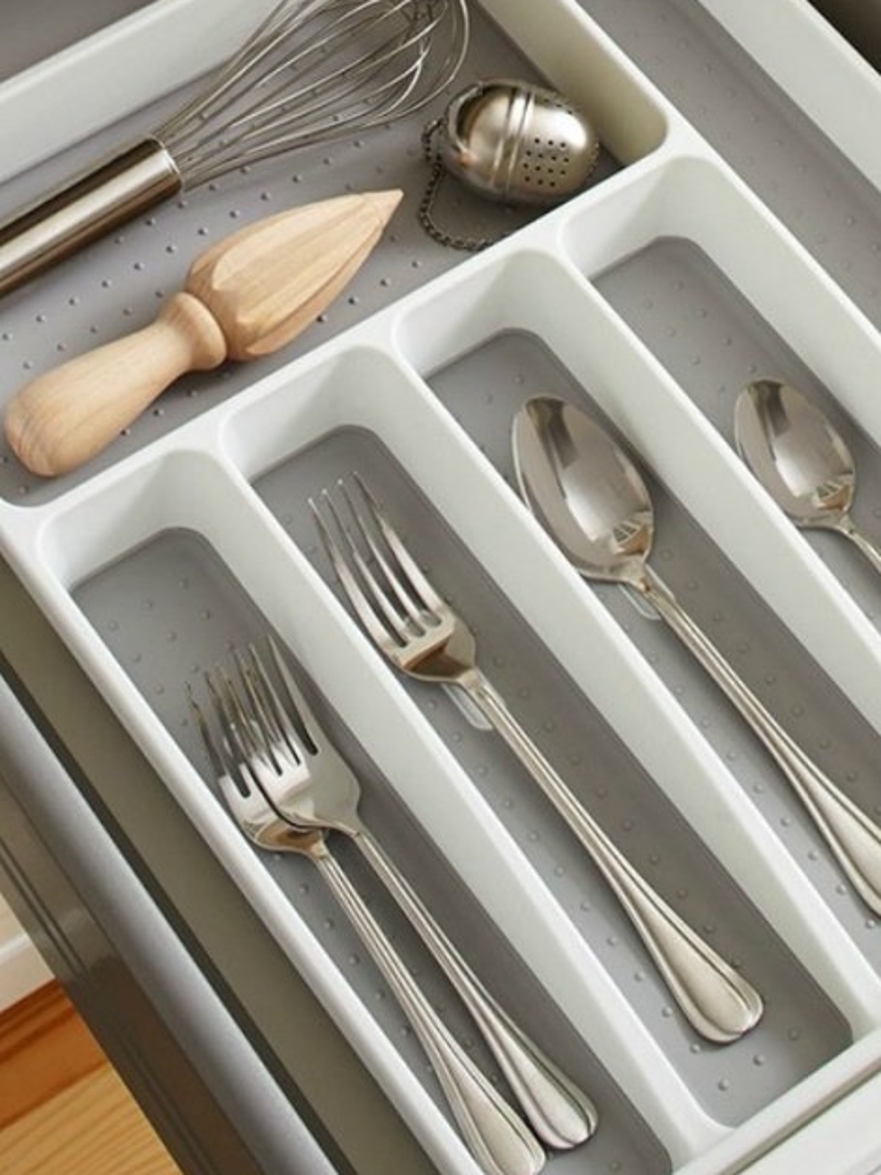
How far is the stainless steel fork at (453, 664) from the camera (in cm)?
83.7
